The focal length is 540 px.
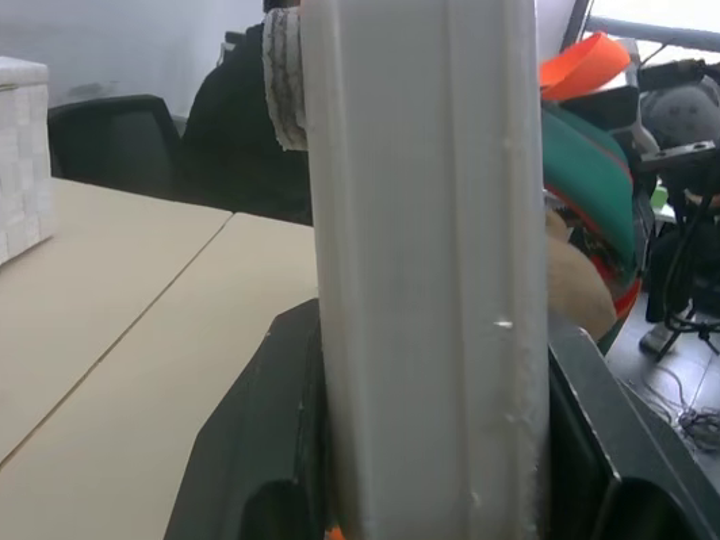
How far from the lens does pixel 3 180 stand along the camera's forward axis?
433mm

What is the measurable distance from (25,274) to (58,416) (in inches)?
7.71

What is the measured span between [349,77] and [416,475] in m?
0.047

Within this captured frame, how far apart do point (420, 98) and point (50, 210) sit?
21.13 inches

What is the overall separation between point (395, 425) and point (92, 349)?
1.343 ft

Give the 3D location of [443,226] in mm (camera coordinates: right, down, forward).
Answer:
(9, -5, 61)

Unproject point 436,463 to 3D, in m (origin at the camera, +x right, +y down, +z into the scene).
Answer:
(0.009, 0.023, 0.062)

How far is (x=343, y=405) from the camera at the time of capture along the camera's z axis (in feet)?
0.209

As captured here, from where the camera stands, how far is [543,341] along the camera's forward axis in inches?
2.46

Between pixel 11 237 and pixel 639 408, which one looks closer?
pixel 639 408

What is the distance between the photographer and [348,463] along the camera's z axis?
0.064 metres

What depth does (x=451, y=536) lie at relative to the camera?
0.062 m

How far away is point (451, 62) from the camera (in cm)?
6.1

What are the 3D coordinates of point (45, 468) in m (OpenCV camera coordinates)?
(-0.188, 0.119, 0.309)

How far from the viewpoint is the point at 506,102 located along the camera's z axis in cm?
6.1

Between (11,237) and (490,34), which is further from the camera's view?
(11,237)

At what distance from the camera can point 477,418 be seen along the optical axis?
62 millimetres

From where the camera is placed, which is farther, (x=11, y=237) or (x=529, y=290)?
(x=11, y=237)

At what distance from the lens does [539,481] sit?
0.206ft

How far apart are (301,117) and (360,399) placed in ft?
0.119
